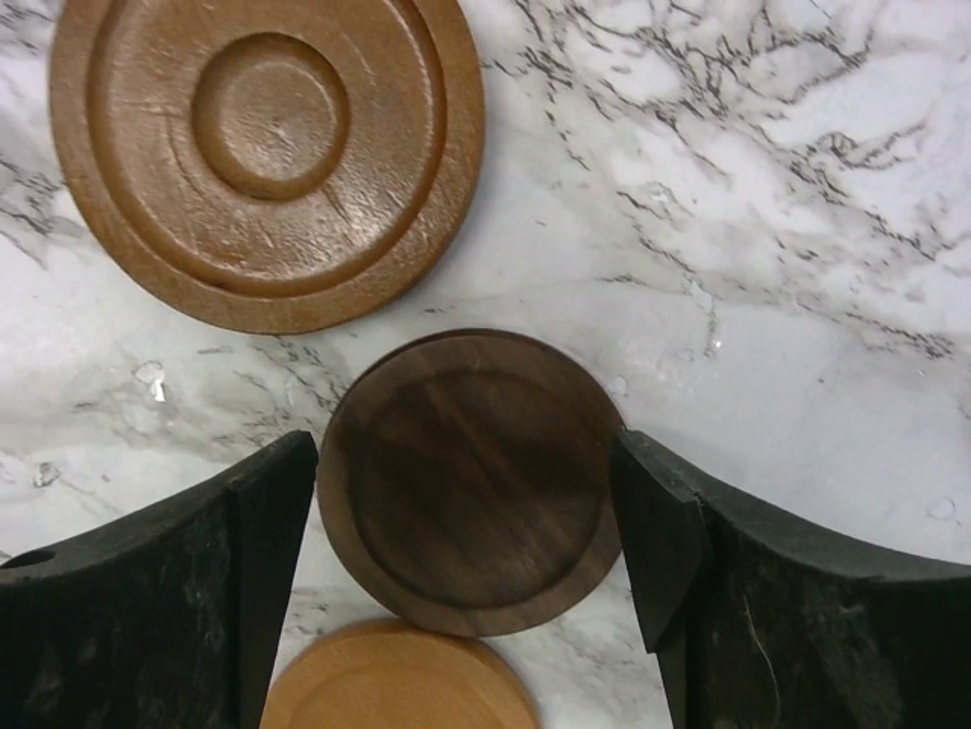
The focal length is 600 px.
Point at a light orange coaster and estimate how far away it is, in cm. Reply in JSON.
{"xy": [398, 684], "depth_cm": 17.8}
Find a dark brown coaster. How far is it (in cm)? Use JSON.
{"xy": [465, 456], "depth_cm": 16.6}
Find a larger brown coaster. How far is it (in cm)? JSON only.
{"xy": [267, 149], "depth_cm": 15.5}
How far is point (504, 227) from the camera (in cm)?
16.1
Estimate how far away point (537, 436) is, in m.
0.165
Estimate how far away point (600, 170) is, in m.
0.159
